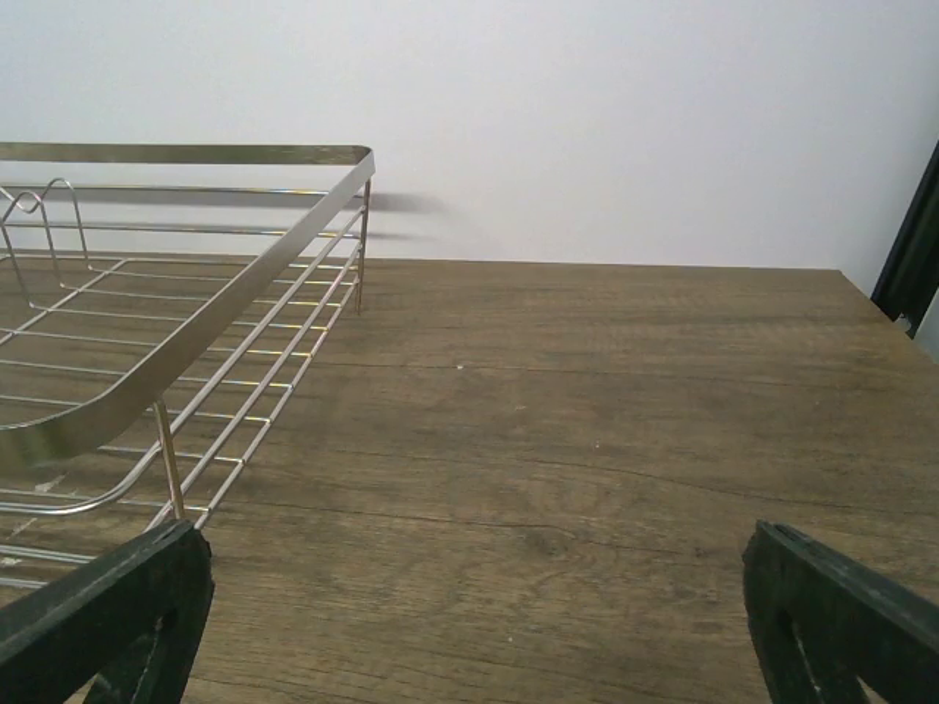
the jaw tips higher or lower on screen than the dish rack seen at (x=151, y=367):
lower
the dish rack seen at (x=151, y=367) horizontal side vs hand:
left
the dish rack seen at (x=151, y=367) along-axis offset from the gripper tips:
7.9 centimetres
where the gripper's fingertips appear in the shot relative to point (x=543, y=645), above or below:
above
